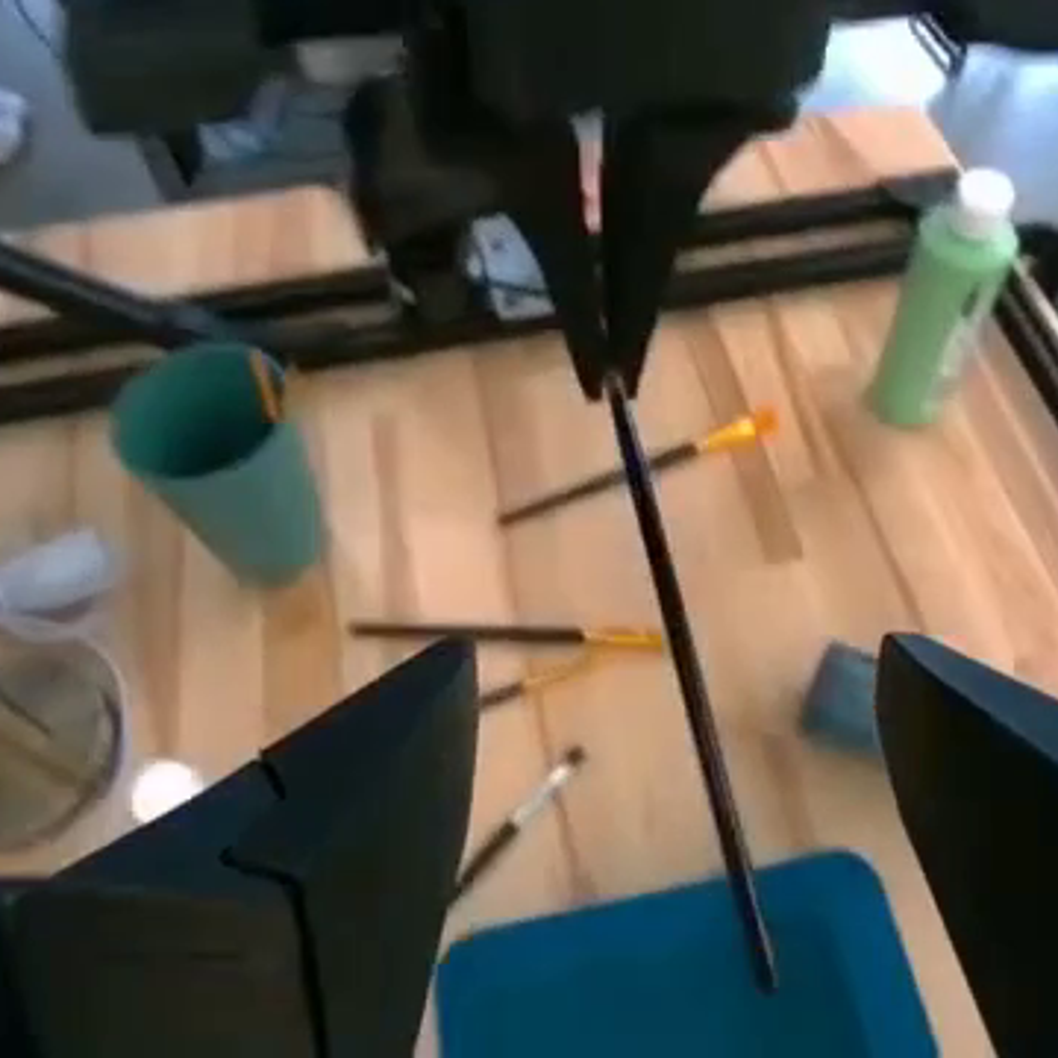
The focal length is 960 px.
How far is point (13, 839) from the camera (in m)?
0.456
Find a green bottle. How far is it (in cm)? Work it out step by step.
Location: (962, 254)
Opposite edges: (904, 285), (988, 312)
Size in the image = sqrt((988 - 904)**2 + (312 - 285)**2) = 88 px
True size ~ 4.6 cm
Depth = focal length * true size / size in the image = 960 * 4.6 / 88 = 50.2 cm
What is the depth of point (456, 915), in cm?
44.6
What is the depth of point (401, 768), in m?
0.075
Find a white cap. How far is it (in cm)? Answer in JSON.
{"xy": [983, 192], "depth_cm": 47.2}
